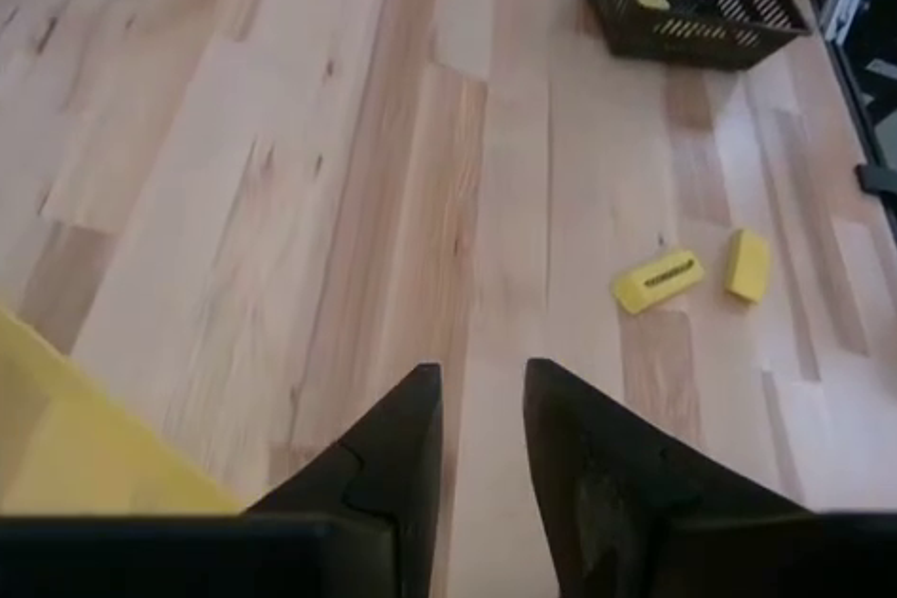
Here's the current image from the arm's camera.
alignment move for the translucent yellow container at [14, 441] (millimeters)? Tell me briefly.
Roughly 176 millimeters to the left and 88 millimeters down.
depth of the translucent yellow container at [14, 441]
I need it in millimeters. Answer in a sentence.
That's 241 millimeters.
